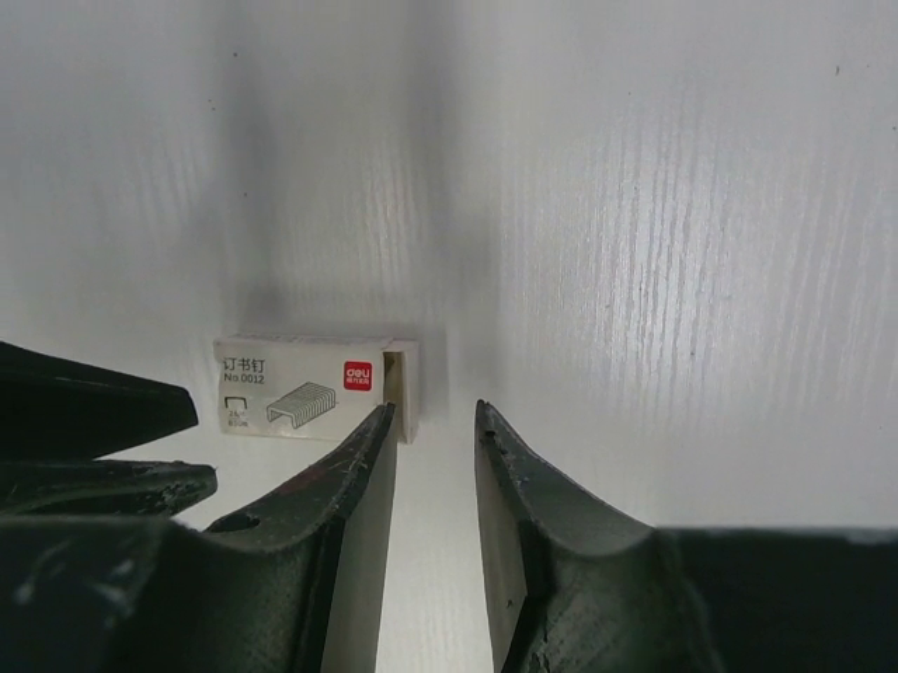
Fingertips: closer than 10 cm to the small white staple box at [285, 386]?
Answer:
Yes.
